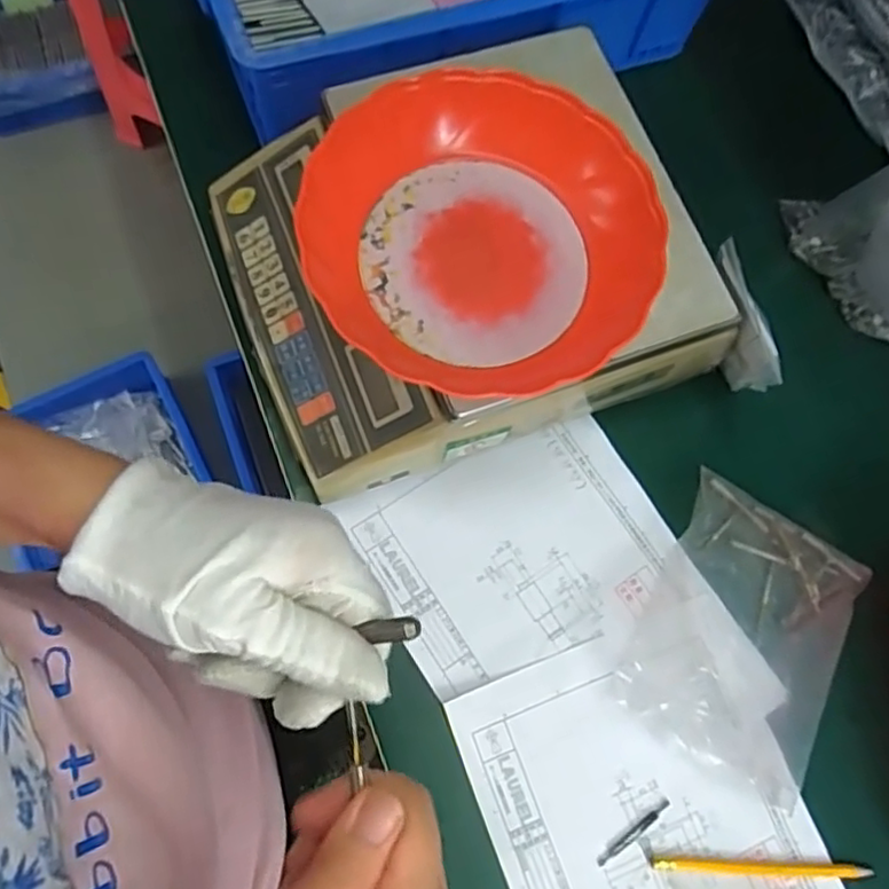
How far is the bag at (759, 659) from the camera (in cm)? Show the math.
Opposite edges: (797, 524), (696, 758)
Actual span across the line of sight ≈ 18.4 cm
Span in the image = √((797 − 696)² + (758 − 524)²) = 255 px
Focal length ≈ 710 px
Depth = focal length × actual span / span in the image = 710 × 18.4 / 255 = 51.2 cm
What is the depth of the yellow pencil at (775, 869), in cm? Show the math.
Opposite edges: (650, 862), (874, 875)
Actual span across the line of sight ≈ 15.1 cm
Span in the image = √((874 − 650)² + (875 − 862)²) = 224 px
Depth = focal length × actual span / span in the image = 710 × 15.1 / 224 = 47.9 cm
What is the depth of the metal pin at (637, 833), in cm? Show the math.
Opposite edges: (596, 862), (669, 802)
Actual span across the line of sight ≈ 6.3 cm
Span in the image = √((669 − 596)² + (862 − 802)²) = 94 px
Depth = focal length × actual span / span in the image = 710 × 6.3 / 94 = 47.6 cm
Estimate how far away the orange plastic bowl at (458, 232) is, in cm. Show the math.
Opposite edges: (295, 232), (669, 232)
Actual span across the line of sight ≈ 23.4 cm
Span in the image = 669 − 295 = 374 px
Depth = focal length × actual span / span in the image = 710 × 23.4 / 374 = 44.4 cm
